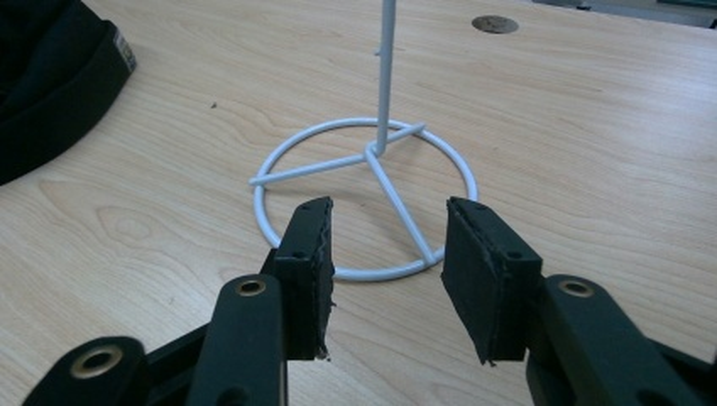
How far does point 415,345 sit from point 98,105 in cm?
29.5

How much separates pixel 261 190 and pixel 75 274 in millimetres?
105

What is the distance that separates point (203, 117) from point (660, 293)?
1.003ft

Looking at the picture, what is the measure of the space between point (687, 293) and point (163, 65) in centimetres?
41.8

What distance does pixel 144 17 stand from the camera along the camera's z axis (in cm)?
42.3

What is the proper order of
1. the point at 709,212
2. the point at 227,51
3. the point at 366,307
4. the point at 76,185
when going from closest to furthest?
the point at 366,307 < the point at 709,212 < the point at 76,185 < the point at 227,51

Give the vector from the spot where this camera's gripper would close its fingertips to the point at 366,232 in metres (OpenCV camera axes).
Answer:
(-0.004, 0.008, 0.091)

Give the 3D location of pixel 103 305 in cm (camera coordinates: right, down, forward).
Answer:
(-12.3, 4.9, 17.7)

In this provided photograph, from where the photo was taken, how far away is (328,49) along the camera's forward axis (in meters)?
0.36

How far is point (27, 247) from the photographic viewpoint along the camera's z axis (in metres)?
0.20

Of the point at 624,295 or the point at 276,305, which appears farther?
the point at 624,295

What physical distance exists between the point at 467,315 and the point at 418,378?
76 mm

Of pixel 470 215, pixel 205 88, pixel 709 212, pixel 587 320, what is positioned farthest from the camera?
pixel 205 88

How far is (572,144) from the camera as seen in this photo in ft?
0.82

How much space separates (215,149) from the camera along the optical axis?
25.6 centimetres

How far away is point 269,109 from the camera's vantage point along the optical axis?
288 mm

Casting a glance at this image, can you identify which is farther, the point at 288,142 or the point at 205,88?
the point at 205,88

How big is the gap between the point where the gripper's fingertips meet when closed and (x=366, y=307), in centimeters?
7.3

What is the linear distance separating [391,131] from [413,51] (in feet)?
0.43

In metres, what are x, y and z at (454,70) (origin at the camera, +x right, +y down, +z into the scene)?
(0.086, -0.119, 0.324)

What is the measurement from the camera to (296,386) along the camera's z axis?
0.15m

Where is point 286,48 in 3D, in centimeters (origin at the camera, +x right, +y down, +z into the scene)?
(-6.9, -15.4, 36.2)

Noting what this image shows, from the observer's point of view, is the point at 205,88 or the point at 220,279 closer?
the point at 220,279

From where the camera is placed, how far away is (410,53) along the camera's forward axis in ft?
1.14

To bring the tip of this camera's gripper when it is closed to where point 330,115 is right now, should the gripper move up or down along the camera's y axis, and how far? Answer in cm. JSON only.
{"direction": "up", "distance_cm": 7.5}

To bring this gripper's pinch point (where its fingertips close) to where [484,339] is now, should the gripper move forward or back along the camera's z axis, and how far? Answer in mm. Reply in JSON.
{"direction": "back", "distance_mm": 32}

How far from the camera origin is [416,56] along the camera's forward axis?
1.123 ft
